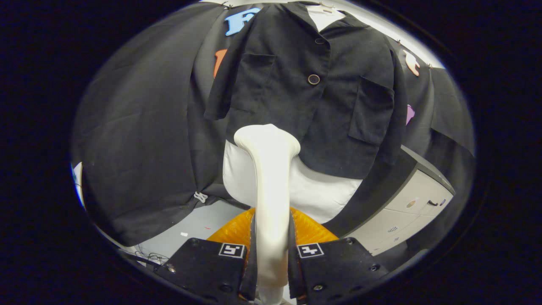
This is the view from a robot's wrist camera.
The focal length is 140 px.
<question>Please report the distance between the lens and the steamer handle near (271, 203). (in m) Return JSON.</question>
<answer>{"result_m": 0.116}</answer>
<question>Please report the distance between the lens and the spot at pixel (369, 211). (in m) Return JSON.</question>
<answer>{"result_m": 0.295}</answer>
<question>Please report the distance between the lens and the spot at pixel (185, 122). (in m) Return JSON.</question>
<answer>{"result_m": 0.712}</answer>
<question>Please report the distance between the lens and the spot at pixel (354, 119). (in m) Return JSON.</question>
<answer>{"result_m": 0.227}</answer>
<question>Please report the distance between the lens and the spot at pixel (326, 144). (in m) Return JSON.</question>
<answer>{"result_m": 0.252}</answer>
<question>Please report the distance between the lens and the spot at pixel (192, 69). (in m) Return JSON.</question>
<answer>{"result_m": 0.512}</answer>
